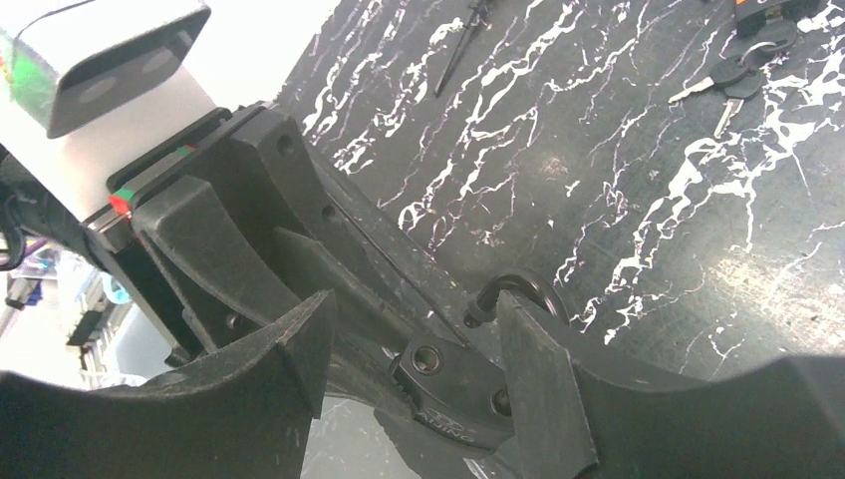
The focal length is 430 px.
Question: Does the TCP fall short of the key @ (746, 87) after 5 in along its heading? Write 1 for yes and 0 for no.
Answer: 1

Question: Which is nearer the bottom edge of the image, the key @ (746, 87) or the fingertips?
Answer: The fingertips are closer to the bottom edge than the key @ (746, 87).

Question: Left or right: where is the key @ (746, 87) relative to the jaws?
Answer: I'm going with right.

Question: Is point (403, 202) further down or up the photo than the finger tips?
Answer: In the photo, point (403, 202) appears further up.

